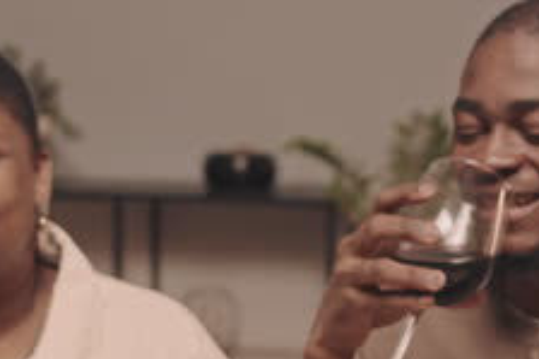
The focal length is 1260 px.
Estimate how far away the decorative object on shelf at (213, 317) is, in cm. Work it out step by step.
Edges: (187, 290), (236, 349)
Actual span ≈ 23.3 cm
Span in pixels = sqrt((236 - 187)^2 + (349 - 290)^2) = 77 px
Depth = focal length * actual span / span in pixels = 1260 * 23.3 / 77 = 381.3 cm
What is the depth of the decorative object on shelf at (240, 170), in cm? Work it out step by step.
Edges: (203, 172), (277, 172)
Actual span ≈ 21.1 cm
Span in pixels = 277 - 203 = 74 px
Depth = focal length * actual span / span in pixels = 1260 * 21.1 / 74 = 359.3 cm
